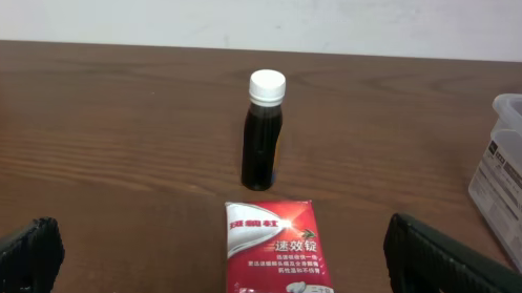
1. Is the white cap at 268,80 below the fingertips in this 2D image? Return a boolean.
False.
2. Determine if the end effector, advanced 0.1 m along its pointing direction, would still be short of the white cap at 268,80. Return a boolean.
True
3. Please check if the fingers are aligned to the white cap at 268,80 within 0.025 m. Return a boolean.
False
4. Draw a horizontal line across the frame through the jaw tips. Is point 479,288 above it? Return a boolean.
False.
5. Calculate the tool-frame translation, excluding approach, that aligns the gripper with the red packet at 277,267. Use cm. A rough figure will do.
The gripper should go 4 cm to the right and 12 cm down.
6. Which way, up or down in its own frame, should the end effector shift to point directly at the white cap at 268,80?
For pointing at the white cap at 268,80, the required vertical shift in the gripper's frame is down.
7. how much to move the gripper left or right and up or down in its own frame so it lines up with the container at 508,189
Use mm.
The alignment correction needed for the container at 508,189 in the end effector's frame is 231 mm to the right and 99 mm down.
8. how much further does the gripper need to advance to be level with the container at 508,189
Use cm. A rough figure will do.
Roughly 14 cm.
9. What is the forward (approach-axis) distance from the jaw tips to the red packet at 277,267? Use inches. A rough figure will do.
3 in along the approach axis.
